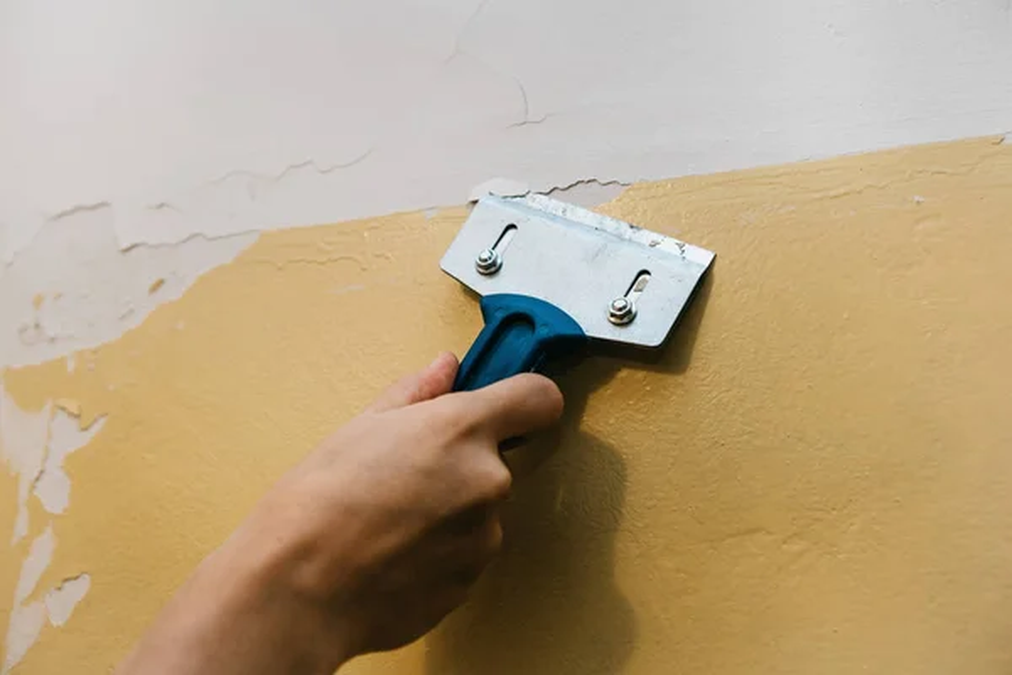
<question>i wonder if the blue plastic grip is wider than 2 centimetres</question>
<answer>Yes.</answer>
